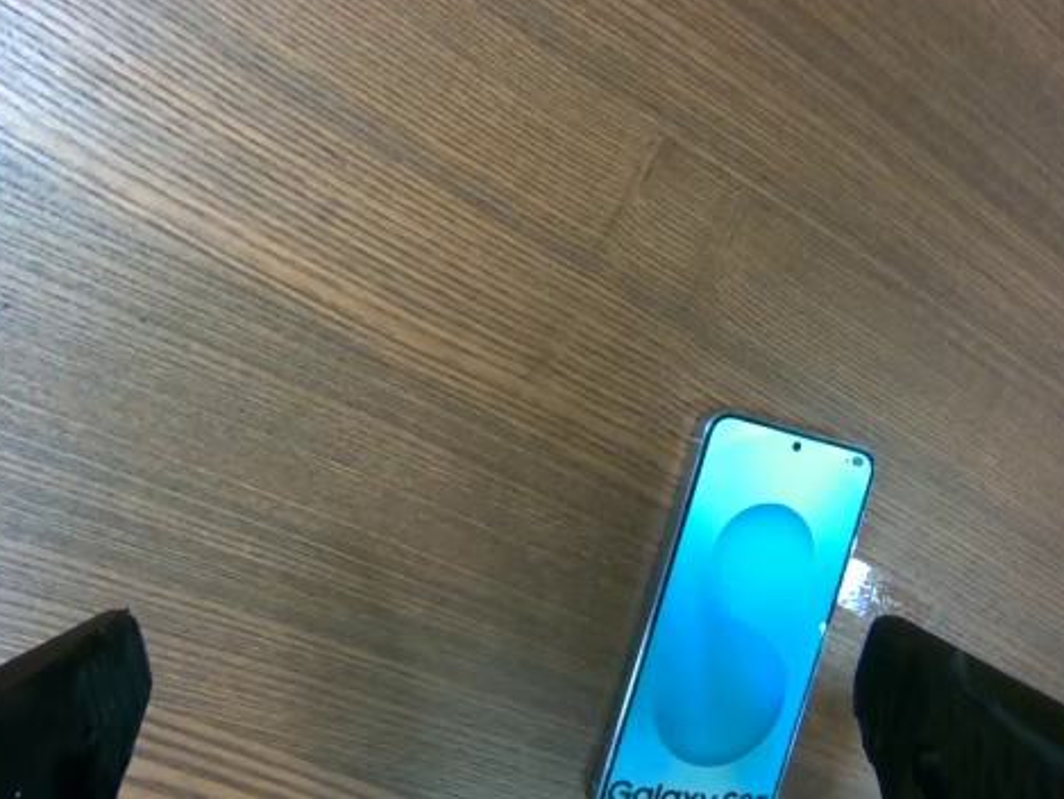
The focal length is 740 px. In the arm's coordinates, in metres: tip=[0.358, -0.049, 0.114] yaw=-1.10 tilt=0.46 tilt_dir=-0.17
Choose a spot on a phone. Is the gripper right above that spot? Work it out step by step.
Phone: at (777, 489)
Where the gripper would land: (387, 465)
Gap right in the picture ≈ 0.130 m
Gap up in the picture ≈ -0.013 m
Picture right, in the arm's axes = (cos(yaw), sin(yaw)) = (cos(-1.10), sin(-1.10)) = (0.454, -0.891)
Picture up, in the arm's axes = (-sin(yaw), cos(yaw)) = (0.891, 0.454)
Move = gap right * picture right + gap up * picture up = 0.130 * (0.454, -0.891) + (-0.013) * (0.891, 0.454) = (0.047, -0.122) m
New position = tip + move = (0.358, -0.049) + (0.047, -0.122) = (0.405, -0.171) m
Length of the move = sqrt(0.047^2 + (-0.122)^2) = 0.131 m
Lined up (within 0.02 m)? 0.131 >= 0.02, so no
